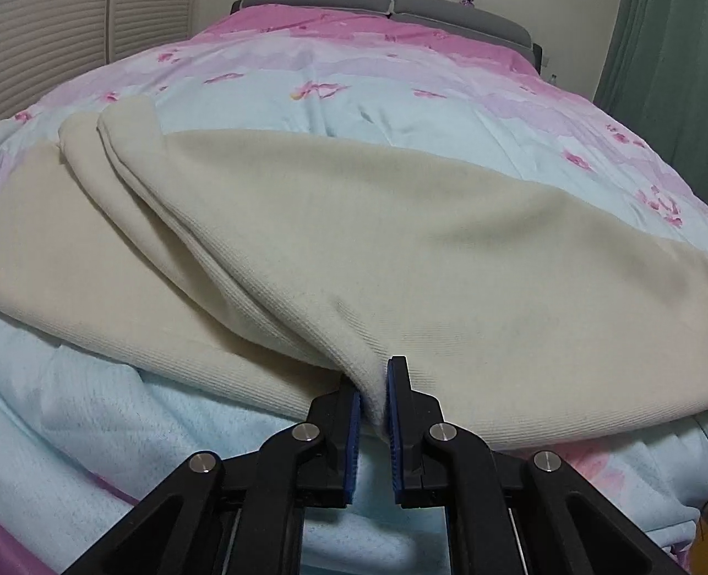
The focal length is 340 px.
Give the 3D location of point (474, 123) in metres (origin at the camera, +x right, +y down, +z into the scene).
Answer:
(0.139, -0.193, 0.346)

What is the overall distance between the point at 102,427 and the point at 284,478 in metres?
0.081

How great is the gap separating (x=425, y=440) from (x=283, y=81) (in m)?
0.485

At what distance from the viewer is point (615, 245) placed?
0.652 ft

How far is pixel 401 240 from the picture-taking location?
0.188 meters

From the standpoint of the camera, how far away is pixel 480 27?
1421 mm

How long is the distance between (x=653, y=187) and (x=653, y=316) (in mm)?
420

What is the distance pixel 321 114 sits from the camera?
1.111 ft

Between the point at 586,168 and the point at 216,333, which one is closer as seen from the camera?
the point at 216,333

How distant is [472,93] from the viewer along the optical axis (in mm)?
489

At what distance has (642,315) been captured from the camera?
0.550ft

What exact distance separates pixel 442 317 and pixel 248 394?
0.093 m

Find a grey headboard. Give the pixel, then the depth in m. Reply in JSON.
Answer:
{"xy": [391, 7], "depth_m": 1.446}

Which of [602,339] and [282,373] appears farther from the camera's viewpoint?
[602,339]

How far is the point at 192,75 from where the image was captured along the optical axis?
0.461 m

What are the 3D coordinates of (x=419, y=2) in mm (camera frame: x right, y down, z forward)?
(352, -1663, 1425)

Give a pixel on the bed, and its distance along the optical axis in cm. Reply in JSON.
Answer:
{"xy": [352, 74], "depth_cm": 45.4}

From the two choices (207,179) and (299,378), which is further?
(207,179)

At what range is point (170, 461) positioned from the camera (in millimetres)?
91
